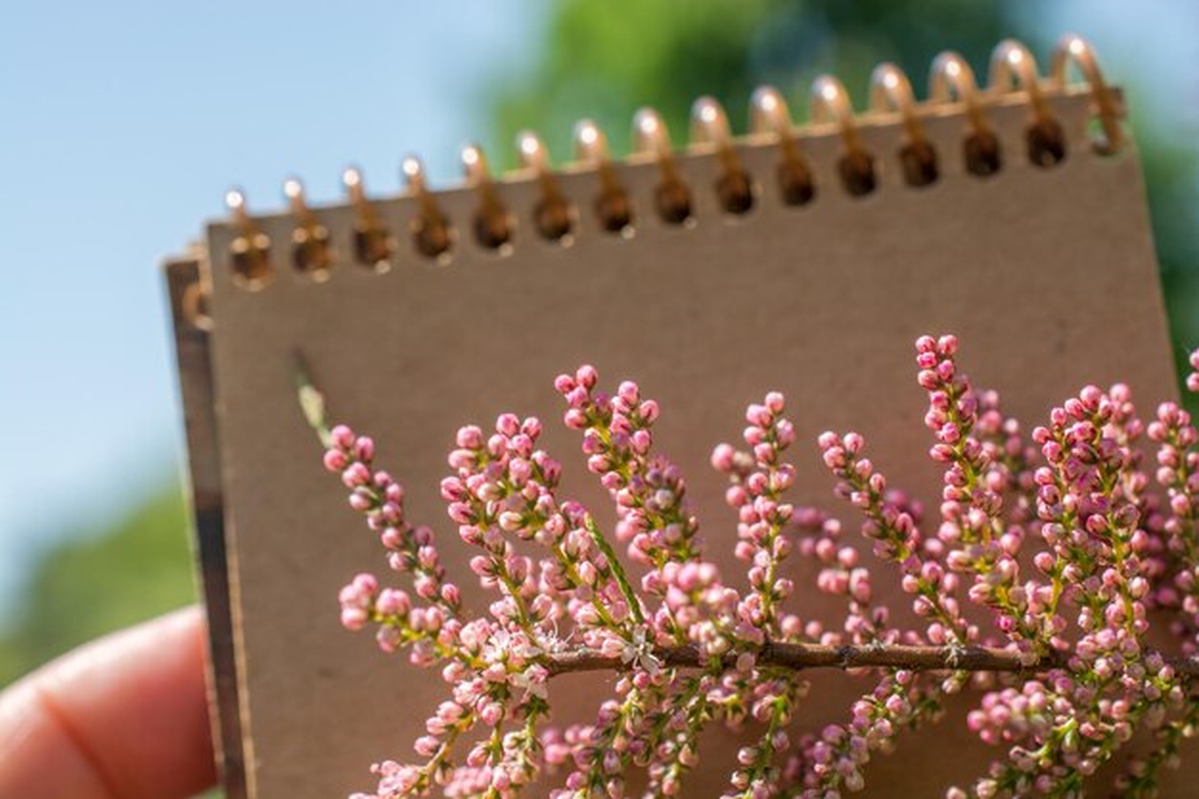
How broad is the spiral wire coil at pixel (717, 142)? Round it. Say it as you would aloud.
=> one centimetre
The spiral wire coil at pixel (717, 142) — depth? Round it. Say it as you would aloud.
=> twenty-two centimetres
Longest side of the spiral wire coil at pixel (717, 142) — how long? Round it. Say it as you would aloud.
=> nine centimetres
